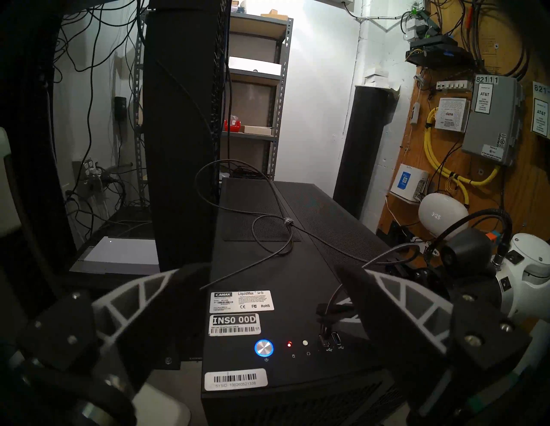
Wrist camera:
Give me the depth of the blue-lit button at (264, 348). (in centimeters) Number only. 18
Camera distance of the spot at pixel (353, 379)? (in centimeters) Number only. 16
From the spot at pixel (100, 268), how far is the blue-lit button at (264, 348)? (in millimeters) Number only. 803
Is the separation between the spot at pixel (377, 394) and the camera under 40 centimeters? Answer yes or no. Yes.
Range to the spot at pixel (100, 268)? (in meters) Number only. 0.68
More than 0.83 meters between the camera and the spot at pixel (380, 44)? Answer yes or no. Yes.
